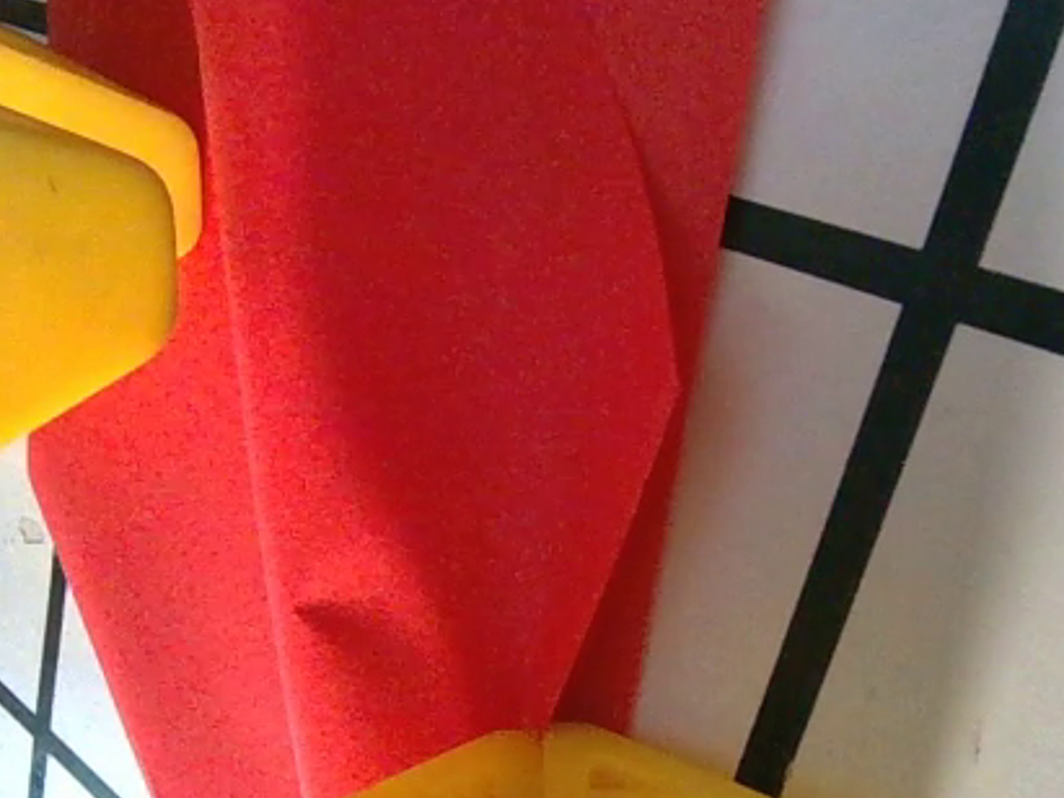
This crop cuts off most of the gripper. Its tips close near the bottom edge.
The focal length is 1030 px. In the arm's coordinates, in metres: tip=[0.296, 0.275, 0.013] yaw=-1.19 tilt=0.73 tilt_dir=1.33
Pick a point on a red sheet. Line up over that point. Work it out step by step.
Red sheet: at (446, 14)
Going straight down, the gripper lands at: (558, 773)
Offset right in the image ~ -0.003 m
Offset up in the image ~ 0.068 m
Image right, in the arm's axes = (cos(yaw), sin(yaw)) = (cos(-1.19), sin(-1.19)) = (0.372, -0.928)
Image up, in the arm's axes = (-sin(yaw), cos(yaw)) = (0.928, 0.372)
Move = offset right * image right + offset up * image up = -0.003 * (0.372, -0.928) + 0.068 * (0.928, 0.372) = (0.062, 0.028) m
New position = tip + move = (0.296, 0.275) + (0.062, 0.028) = (0.358, 0.303) m
Distance to move = sqrt(0.062**2 + 0.028**2) = 0.068 m
Lined up before moving (within 0.02 m)? 0.068 >= 0.02, so no
